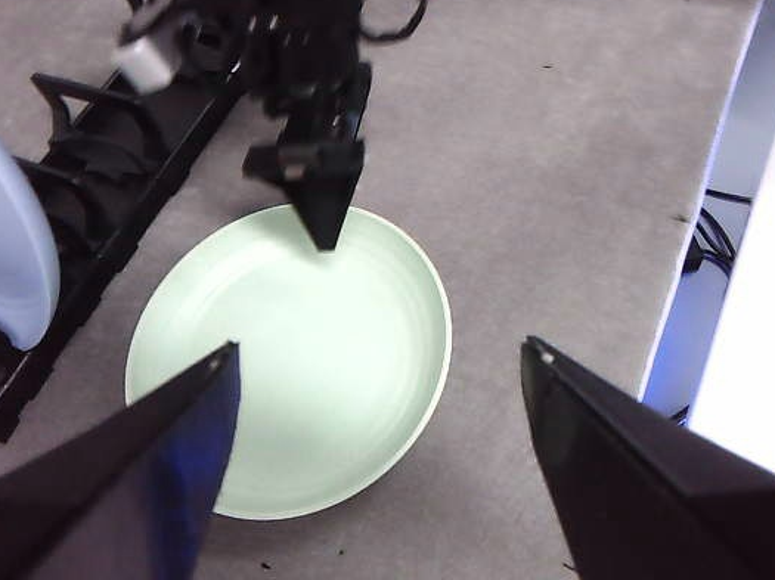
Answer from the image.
[INFO] end effector tip to the rack at (120,158) distance: 0.43 m.
[INFO] end effector tip to the green plate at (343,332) distance: 0.29 m.
